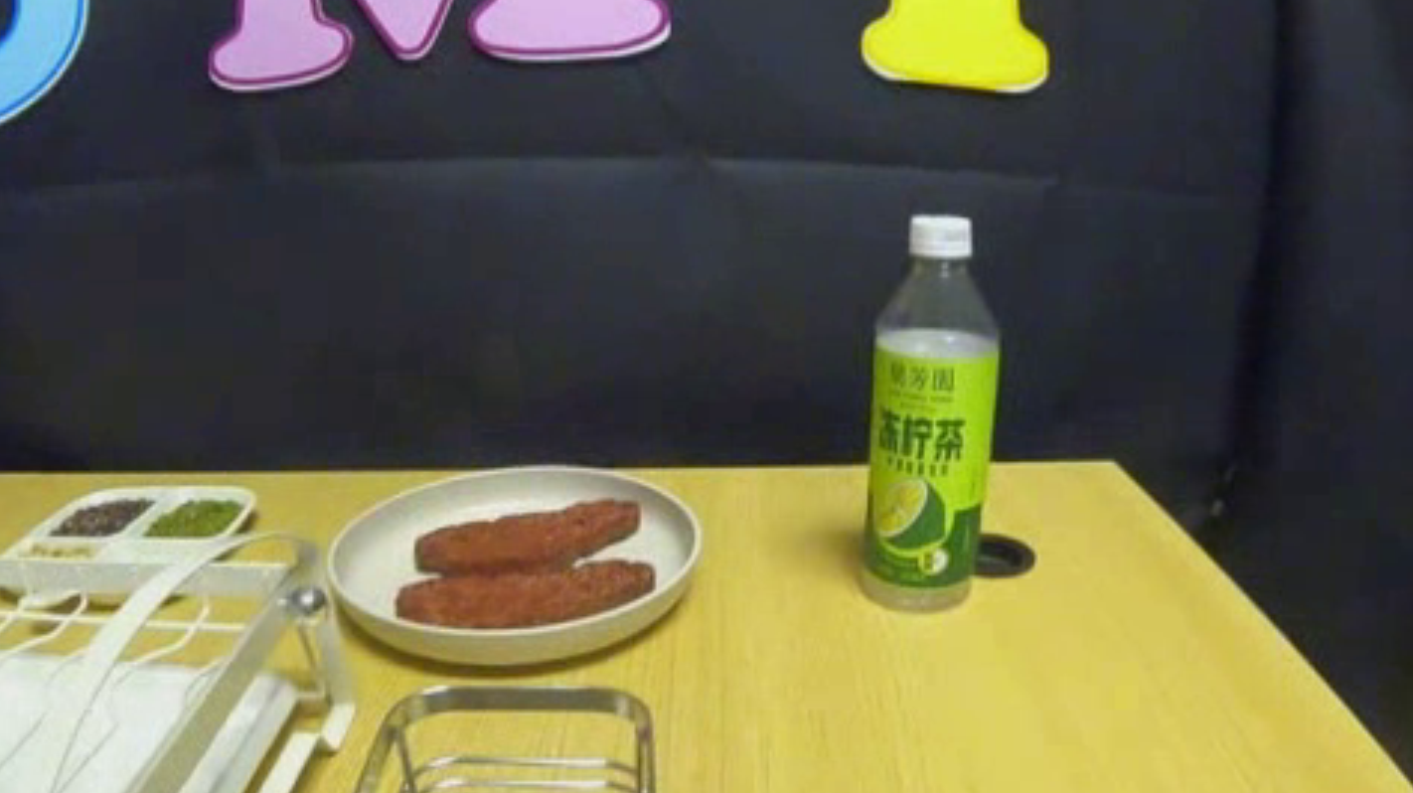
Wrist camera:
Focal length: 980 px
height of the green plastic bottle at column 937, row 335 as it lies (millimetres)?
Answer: 208 millimetres
